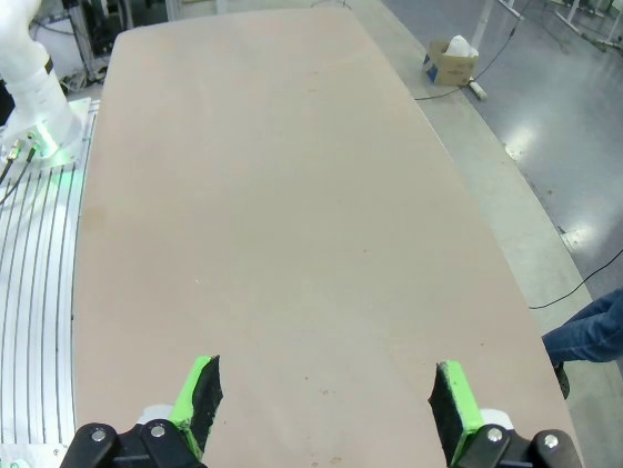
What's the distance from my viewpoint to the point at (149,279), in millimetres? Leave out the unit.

485

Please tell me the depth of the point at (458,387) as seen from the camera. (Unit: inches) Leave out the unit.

4.0

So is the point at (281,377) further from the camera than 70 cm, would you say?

no

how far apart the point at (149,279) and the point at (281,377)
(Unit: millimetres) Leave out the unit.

211

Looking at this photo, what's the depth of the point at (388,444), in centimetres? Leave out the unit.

39.5

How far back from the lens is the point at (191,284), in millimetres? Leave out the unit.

487

